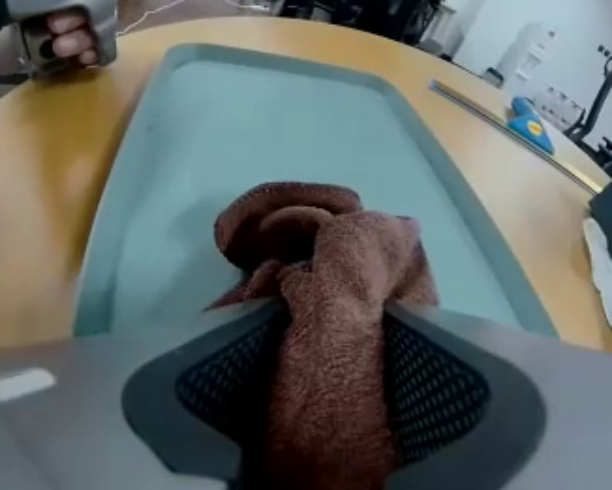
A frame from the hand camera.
Which lies at the greater depth: the spot at (355, 415) or the spot at (87, 228)? spot at (87, 228)
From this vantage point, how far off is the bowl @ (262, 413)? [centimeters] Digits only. bowl not found
